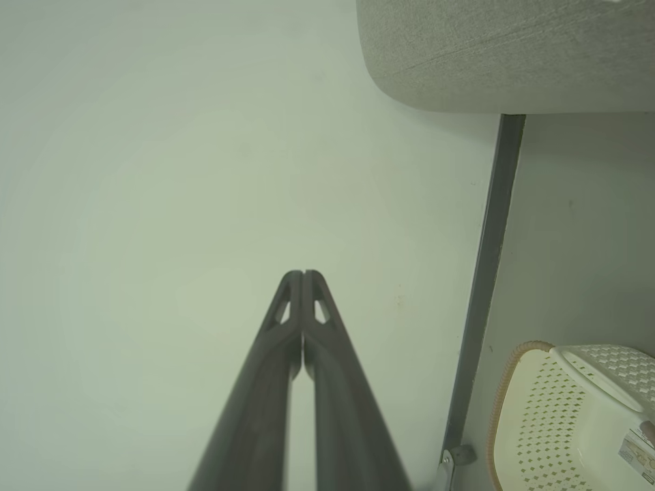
### Does the seat at 529,55 lie beyond 50 cm of the camera?
no

### Does point 598,246 lie beyond 100 cm of the camera?
no

### Does point 503,53 lie beyond 29 cm of the camera?
no

### Does the basket at 563,422 lie beyond 73 cm of the camera?
no

### Does point 612,50 lie beyond 30 cm of the camera?
no

### Does point 567,99 lie beyond 45 cm of the camera?
no

### Give the 3D distance separating point 598,246 and the basket at 563,422.
29.0 cm or so.

### Please compute the straight-line distance between point 536,350 and point 181,183.
That's roughly 57.0 cm.

